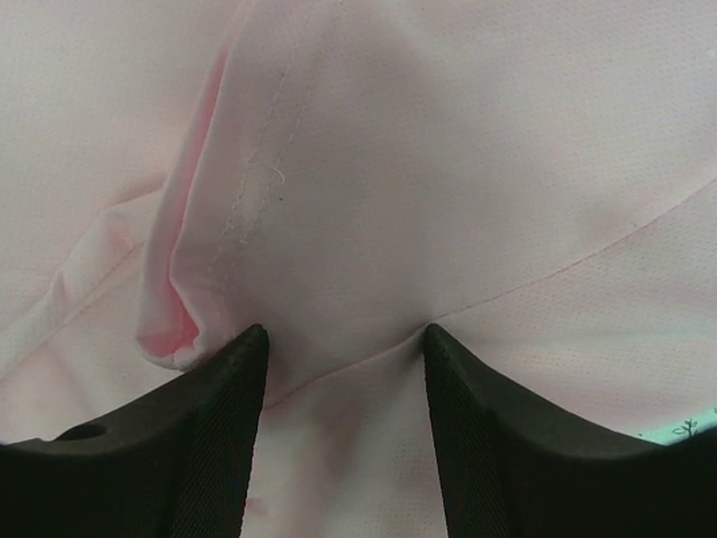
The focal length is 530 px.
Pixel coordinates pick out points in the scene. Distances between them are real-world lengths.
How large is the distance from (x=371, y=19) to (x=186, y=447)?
10.4cm

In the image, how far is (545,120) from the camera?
13.2 centimetres

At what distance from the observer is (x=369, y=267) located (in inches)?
5.59

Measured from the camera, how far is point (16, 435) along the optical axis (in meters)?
0.166

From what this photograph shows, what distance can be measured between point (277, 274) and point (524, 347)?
0.072 meters

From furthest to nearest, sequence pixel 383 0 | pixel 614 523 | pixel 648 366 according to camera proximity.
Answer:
1. pixel 648 366
2. pixel 383 0
3. pixel 614 523

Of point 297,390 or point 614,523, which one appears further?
point 297,390

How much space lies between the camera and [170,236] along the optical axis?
0.141 m

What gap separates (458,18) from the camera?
4.98 inches

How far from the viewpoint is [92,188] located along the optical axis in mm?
144

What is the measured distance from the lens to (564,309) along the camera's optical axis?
0.144 metres

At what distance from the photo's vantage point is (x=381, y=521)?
0.528 feet

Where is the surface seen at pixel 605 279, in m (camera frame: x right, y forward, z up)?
(0.066, 0.141, -0.003)

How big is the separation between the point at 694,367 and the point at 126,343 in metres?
0.165

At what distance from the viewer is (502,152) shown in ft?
0.440

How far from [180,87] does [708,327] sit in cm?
15.7

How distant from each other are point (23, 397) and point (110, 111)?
9.5 cm

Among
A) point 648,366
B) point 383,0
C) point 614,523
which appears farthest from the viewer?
point 648,366

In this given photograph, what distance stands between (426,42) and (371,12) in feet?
0.049

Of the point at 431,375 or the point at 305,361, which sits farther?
the point at 305,361

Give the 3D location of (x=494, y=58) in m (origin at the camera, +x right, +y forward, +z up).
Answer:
(0.033, 0.129, 0.052)

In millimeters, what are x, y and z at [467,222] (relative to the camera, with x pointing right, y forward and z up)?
(29, 139, 12)

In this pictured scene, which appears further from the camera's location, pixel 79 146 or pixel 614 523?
pixel 79 146
